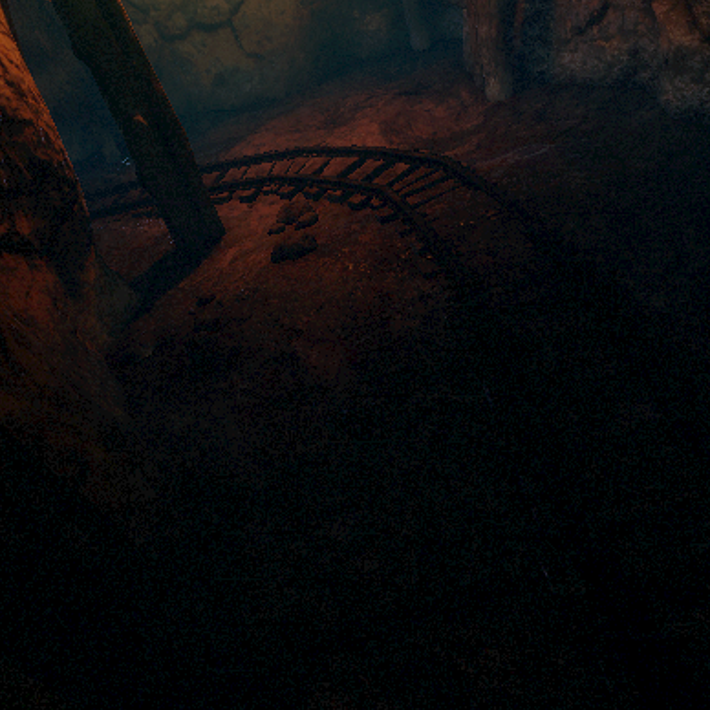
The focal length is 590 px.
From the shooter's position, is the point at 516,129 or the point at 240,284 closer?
the point at 240,284

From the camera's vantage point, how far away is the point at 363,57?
10250 millimetres

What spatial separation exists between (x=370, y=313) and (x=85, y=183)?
21.1ft

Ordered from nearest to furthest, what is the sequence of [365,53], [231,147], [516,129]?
[516,129] < [231,147] < [365,53]

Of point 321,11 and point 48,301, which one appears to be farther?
point 321,11

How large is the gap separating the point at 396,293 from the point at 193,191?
2.64 meters

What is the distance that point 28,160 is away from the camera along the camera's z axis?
3935 mm

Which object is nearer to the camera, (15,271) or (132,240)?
(15,271)

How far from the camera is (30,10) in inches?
321

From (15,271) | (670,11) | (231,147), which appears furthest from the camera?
(231,147)

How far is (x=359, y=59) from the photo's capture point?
1024 cm

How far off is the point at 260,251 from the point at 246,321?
123 cm

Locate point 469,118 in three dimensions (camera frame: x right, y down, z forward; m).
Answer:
(1.39, -2.96, 7.23)

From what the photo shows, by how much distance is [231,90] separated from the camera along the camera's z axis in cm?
1007

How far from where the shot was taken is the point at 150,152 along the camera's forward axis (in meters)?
5.51

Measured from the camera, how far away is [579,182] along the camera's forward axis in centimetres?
521

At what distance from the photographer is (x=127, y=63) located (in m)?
5.17

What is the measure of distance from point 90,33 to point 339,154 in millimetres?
3030

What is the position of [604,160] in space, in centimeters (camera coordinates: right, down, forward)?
(235, -187, 559)

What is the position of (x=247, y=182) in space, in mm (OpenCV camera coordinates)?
(-1311, -2122, 7007)

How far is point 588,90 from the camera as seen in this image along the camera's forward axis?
22.0ft

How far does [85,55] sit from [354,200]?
2.74m

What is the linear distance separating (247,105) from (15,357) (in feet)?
27.6
